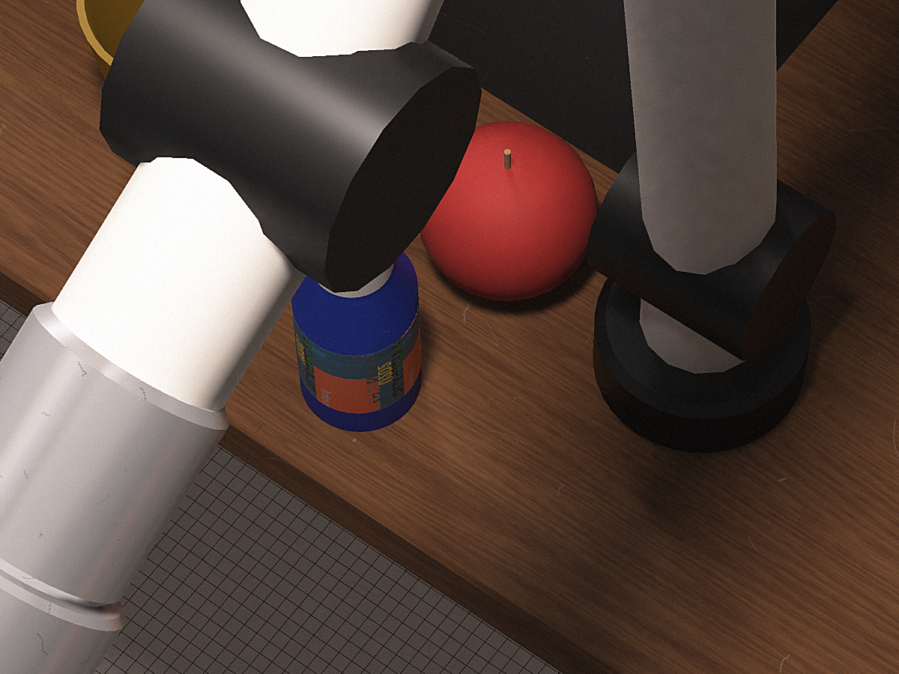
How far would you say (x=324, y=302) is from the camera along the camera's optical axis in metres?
1.25

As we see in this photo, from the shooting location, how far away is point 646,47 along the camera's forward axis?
1079 millimetres

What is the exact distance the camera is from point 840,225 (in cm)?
135.4

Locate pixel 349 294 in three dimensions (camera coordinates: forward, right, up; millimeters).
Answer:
(1238, -36, 15)

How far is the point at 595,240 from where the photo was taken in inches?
48.61

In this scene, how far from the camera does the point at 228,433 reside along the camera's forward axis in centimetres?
132.6

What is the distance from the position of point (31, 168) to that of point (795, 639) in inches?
14.12

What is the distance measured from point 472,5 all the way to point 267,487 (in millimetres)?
1027

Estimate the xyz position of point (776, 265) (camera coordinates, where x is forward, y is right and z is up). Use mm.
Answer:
(1205, 114, 25)

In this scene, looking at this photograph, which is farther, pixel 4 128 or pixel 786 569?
pixel 4 128

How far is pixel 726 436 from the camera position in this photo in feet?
4.24

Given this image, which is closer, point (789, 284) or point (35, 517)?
point (35, 517)

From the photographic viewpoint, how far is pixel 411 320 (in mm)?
1264

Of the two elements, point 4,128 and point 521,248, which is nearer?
point 521,248

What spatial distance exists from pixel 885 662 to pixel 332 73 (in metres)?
0.54

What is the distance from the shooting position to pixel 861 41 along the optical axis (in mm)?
1396

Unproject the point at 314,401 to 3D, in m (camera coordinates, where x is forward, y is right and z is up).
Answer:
(1.306, -0.051, -0.025)

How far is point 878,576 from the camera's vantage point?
1279mm

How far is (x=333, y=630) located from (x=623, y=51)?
1043mm

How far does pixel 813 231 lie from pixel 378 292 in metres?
0.16

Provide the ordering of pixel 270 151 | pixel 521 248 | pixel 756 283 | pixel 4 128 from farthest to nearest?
1. pixel 4 128
2. pixel 521 248
3. pixel 756 283
4. pixel 270 151

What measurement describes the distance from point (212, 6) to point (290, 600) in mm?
1514

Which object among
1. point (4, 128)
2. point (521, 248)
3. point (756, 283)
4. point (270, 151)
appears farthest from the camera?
point (4, 128)
